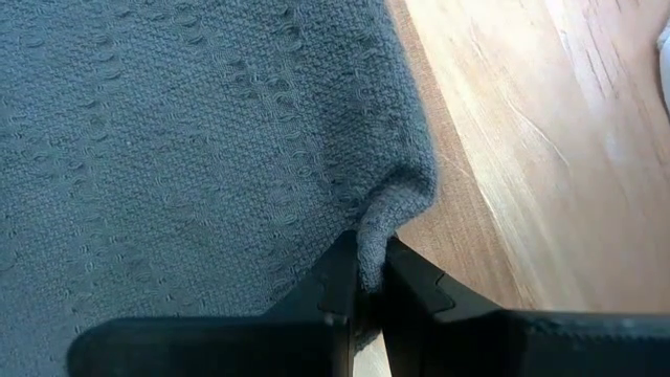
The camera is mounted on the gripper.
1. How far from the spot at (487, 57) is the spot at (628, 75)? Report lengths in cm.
4.6
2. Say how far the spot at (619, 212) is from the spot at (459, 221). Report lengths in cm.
5.2
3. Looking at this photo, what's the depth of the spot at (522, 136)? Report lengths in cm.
10.9
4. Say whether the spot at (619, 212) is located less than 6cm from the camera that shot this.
No
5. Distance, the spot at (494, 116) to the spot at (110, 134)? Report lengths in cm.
12.9
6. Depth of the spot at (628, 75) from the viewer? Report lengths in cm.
10.8
